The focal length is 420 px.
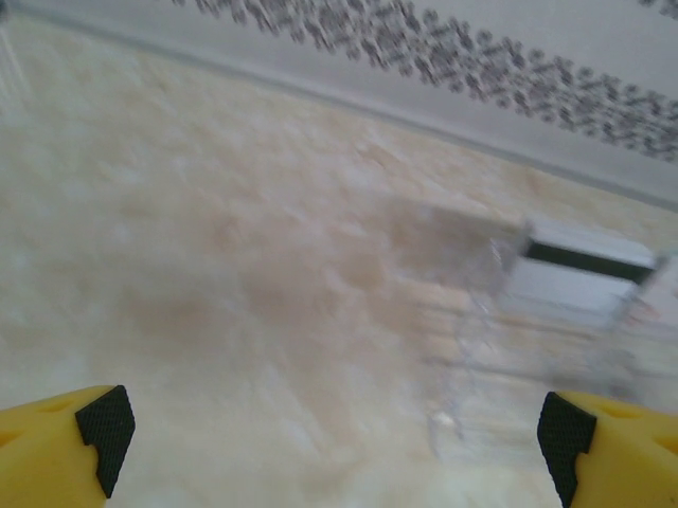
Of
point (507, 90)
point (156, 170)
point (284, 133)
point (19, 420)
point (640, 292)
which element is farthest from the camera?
point (507, 90)

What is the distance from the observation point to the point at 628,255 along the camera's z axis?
245 mm

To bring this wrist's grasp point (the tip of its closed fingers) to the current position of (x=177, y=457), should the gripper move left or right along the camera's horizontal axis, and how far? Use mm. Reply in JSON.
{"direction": "left", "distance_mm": 84}

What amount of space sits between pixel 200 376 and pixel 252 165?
0.616 ft

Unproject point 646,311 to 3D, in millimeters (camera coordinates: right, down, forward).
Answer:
(201, 35, 263)

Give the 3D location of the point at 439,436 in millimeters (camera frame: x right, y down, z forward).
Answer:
(70, 117, 271)

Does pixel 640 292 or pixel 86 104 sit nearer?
pixel 640 292

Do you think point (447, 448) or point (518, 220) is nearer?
point (447, 448)

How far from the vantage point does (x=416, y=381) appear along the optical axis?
29.0cm

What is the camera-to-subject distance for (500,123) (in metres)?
0.487

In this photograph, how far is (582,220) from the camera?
0.457 m

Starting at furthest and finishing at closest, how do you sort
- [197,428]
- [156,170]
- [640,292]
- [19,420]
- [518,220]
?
1. [518,220]
2. [156,170]
3. [640,292]
4. [197,428]
5. [19,420]

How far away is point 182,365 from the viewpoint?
251 mm

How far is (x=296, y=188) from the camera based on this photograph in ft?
1.181

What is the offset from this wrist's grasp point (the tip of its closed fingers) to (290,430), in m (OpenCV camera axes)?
(-0.025, 0.069, 0.154)

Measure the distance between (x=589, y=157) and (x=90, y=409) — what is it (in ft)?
1.935

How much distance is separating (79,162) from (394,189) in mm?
264

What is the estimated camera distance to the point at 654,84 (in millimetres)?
438

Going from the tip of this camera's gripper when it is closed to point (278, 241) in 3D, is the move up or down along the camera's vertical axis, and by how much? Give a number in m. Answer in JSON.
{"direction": "up", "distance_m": 0.046}

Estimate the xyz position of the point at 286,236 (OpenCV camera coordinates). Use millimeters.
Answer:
(-36, -17, 328)

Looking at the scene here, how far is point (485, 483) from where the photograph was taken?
263 millimetres

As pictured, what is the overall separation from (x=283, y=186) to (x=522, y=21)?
0.281m

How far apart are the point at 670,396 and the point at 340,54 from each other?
0.439 metres

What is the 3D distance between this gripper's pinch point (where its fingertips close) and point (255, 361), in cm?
18.1

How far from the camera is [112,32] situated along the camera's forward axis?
411mm

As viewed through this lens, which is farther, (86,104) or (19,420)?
(86,104)

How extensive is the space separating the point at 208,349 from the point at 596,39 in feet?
1.499
